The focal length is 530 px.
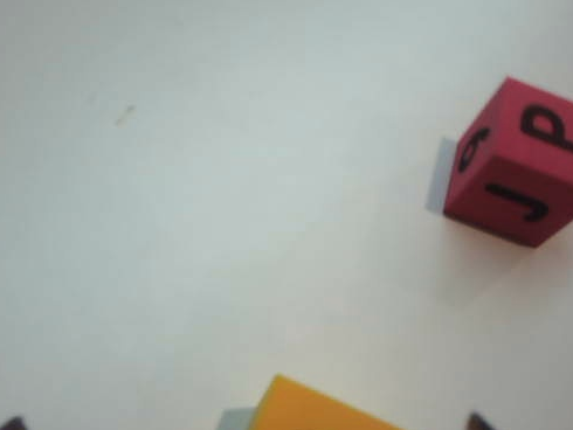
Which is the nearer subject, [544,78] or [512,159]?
[512,159]

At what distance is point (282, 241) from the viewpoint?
23.9 centimetres

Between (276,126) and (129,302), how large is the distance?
11.5cm

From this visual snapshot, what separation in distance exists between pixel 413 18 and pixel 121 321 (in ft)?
0.845

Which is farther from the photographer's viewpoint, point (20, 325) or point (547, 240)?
point (547, 240)

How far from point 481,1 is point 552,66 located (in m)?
0.066

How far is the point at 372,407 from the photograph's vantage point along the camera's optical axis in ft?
0.684

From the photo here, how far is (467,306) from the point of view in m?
0.240

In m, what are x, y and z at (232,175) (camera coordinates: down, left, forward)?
(-0.019, 0.026, 0.251)

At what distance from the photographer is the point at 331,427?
153 millimetres

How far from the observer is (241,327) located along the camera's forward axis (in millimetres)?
215

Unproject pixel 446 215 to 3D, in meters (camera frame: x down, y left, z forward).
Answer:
(0.000, -0.080, 0.264)

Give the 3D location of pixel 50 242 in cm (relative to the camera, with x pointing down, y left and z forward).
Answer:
(1.1, 9.6, 21.8)

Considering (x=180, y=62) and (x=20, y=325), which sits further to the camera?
(x=180, y=62)

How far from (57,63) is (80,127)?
4.1cm

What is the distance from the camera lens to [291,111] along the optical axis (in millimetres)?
280

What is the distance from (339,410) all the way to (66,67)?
8.28 inches

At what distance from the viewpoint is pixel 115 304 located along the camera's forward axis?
21.0cm

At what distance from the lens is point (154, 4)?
30.0 centimetres

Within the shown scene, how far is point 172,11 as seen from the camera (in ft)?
0.984

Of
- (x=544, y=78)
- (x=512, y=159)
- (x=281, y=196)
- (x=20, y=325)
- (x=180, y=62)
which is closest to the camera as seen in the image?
(x=20, y=325)

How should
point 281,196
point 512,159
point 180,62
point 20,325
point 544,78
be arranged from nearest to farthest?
point 20,325, point 512,159, point 281,196, point 180,62, point 544,78

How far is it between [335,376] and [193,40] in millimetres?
192
